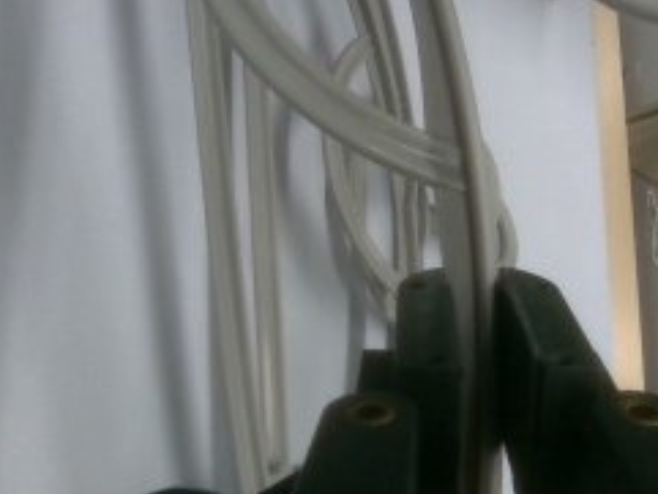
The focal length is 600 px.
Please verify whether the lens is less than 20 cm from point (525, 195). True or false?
False.

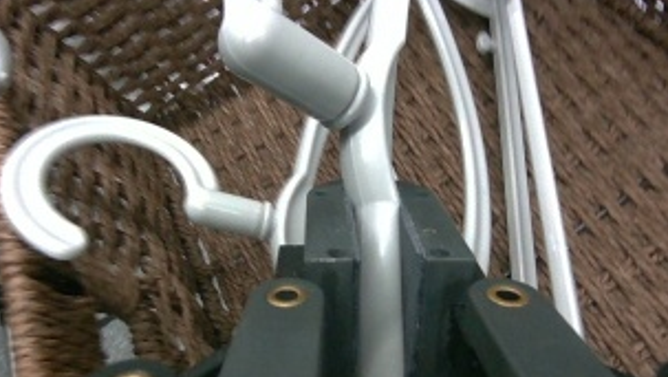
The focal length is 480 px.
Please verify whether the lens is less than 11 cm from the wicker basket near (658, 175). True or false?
False.

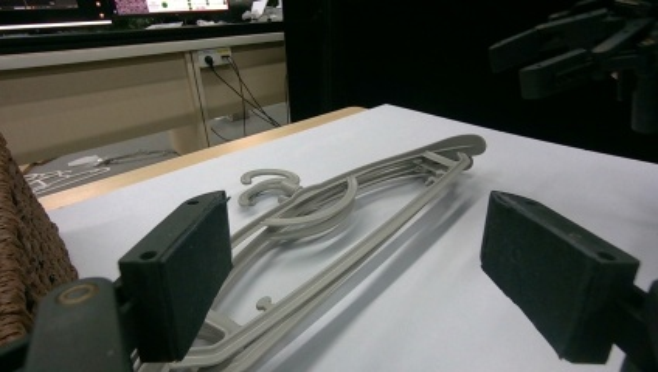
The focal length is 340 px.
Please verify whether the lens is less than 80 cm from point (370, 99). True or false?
False.

